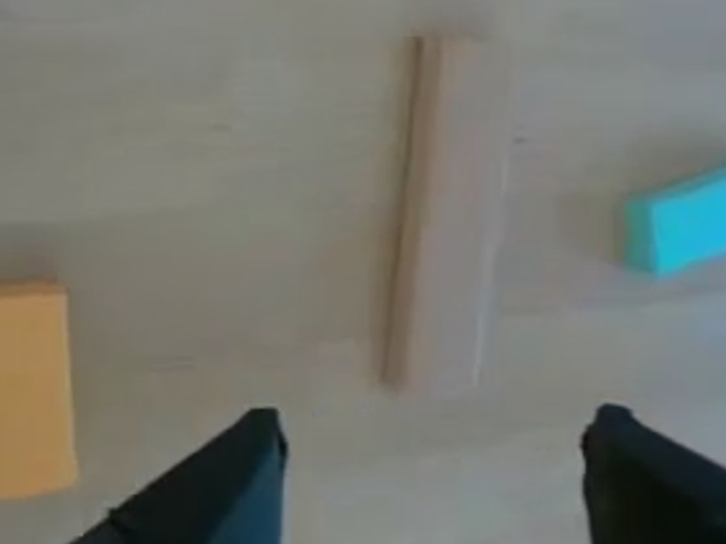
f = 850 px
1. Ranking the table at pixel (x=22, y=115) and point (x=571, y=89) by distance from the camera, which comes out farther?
Point (x=571, y=89)
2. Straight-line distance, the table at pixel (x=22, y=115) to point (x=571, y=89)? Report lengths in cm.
18.7 centimeters
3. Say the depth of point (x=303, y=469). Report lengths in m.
0.305 meters
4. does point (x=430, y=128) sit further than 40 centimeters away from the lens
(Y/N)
N
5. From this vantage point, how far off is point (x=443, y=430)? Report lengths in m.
0.329 meters
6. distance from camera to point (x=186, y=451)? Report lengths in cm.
28.1 centimeters
